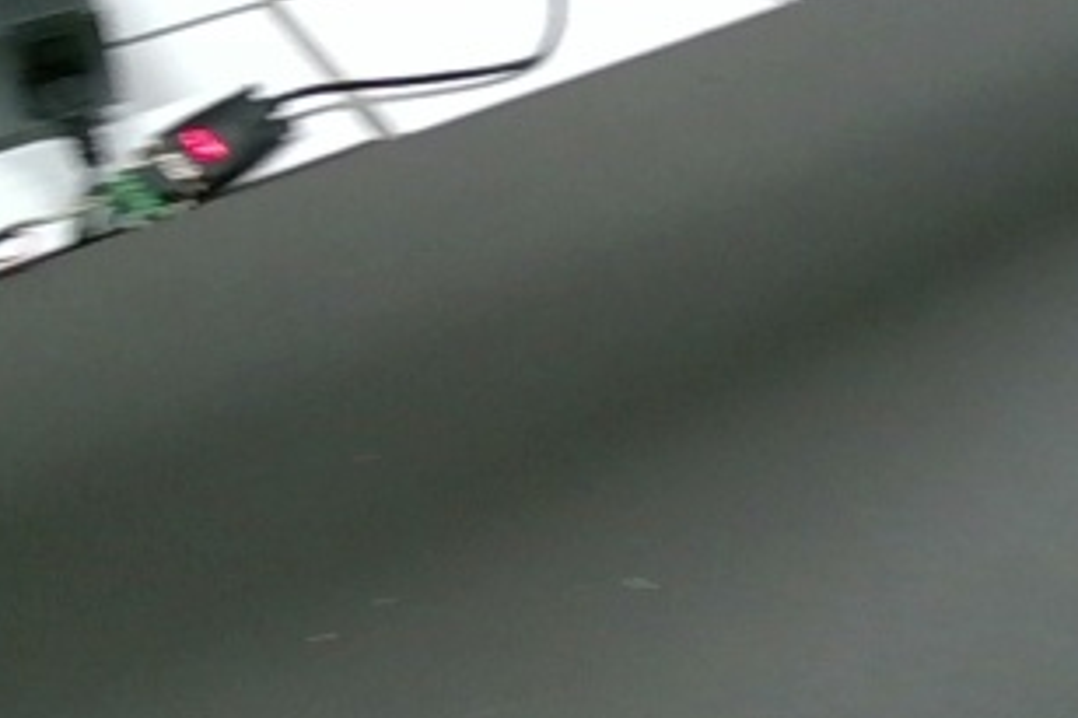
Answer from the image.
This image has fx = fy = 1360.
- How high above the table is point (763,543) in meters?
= 0.000
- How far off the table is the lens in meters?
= 0.407
